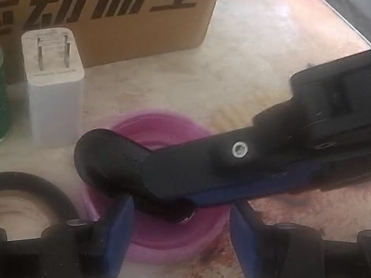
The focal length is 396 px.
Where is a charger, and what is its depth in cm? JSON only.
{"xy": [54, 89], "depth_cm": 16.6}
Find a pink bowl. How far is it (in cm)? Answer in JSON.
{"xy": [172, 237], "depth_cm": 16.2}
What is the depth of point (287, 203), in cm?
20.6
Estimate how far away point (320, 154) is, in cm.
9.7
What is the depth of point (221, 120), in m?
0.24
